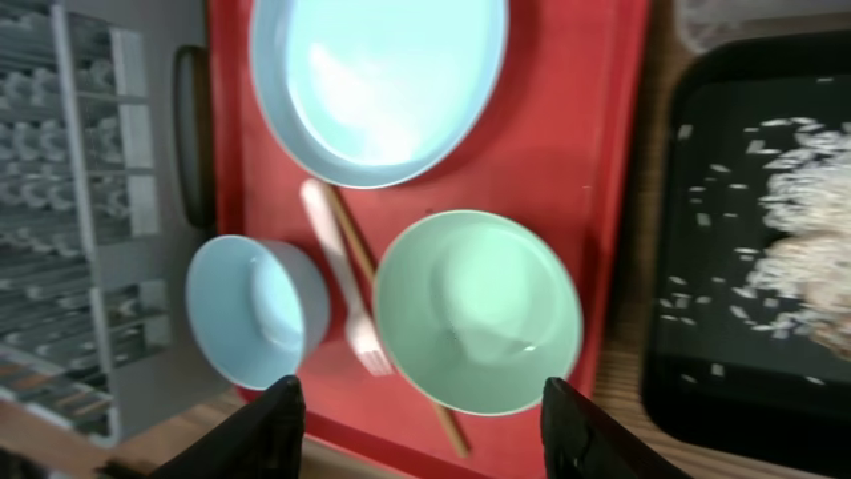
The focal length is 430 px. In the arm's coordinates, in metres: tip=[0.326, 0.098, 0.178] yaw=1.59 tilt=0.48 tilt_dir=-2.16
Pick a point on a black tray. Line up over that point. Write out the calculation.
Black tray: pixel (761, 413)
Going straight down, the gripper lands at: (541, 254)
Offset right in the picture ~ 0.118 m
Offset up in the picture ~ -0.075 m
Picture right, in the arm's axes = (cos(yaw), sin(yaw)) = (cos(1.59), sin(1.59)) = (-0.019, 1.000)
Picture up, in the arm's axes = (-sin(yaw), cos(yaw)) = (-1.000, -0.019)
Move = offset right * picture right + offset up * picture up = 0.118 * (-0.019, 1.000) + (-0.075) * (-1.000, -0.019) = (0.073, 0.119) m
Target = tip + move = (0.326, 0.098) + (0.073, 0.119) = (0.399, 0.217) m
Distance to move = sqrt(0.073**2 + 0.119**2) = 0.140 m
Lined up before the move (within 0.02 m)? 0.140 >= 0.02, so no
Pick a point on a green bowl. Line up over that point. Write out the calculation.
Green bowl: pixel (480, 312)
Going straight down, the gripper lands at: (541, 254)
Offset right in the picture ~ -0.037 m
Offset up in the picture ~ -0.043 m
Picture right, in the arm's axes = (cos(yaw), sin(yaw)) = (cos(1.59), sin(1.59)) = (-0.019, 1.000)
Picture up, in the arm's axes = (-sin(yaw), cos(yaw)) = (-1.000, -0.019)
Move = offset right * picture right + offset up * picture up = -0.037 * (-0.019, 1.000) + (-0.043) * (-1.000, -0.019) = (0.044, -0.036) m
Target = tip + move = (0.326, 0.098) + (0.044, -0.036) = (0.370, 0.062) m
Distance to move = sqrt(0.044**2 + (-0.036)**2) = 0.057 m
Lined up before the move (within 0.02 m)? 0.057 >= 0.02, so no
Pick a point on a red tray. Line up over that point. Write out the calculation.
Red tray: pixel (533, 170)
Going straight down, the gripper lands at: (541, 254)
Offset right in the picture ~ -0.007 m
Offset up in the picture ~ 0.049 m
Picture right, in the arm's axes = (cos(yaw), sin(yaw)) = (cos(1.59), sin(1.59)) = (-0.019, 1.000)
Picture up, in the arm's axes = (-sin(yaw), cos(yaw)) = (-1.000, -0.019)
Move = offset right * picture right + offset up * picture up = -0.007 * (-0.019, 1.000) + 0.049 * (-1.000, -0.019) = (-0.049, -0.008) m
Target = tip + move = (0.326, 0.098) + (-0.049, -0.008) = (0.277, 0.090) m
Distance to move = sqrt((-0.049)**2 + (-0.008)**2) = 0.050 m
Lined up before the move (within 0.02 m)? 0.050 >= 0.02, so no
